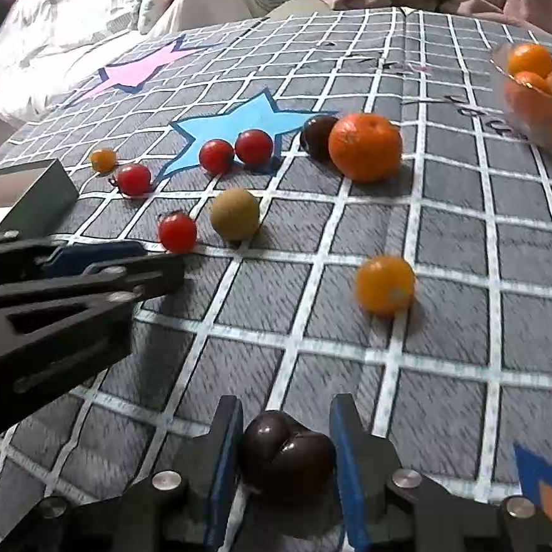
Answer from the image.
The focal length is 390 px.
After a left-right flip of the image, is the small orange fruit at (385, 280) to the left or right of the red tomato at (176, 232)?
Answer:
Left.
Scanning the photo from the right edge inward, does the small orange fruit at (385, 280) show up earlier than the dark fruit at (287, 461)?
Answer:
Yes.
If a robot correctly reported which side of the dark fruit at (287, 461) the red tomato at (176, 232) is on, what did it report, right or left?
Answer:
Left.
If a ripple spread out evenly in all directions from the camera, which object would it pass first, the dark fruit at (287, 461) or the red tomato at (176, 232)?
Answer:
The dark fruit.
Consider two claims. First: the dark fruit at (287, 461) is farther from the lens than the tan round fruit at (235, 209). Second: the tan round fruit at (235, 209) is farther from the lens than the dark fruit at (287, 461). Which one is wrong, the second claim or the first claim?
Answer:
The first claim.
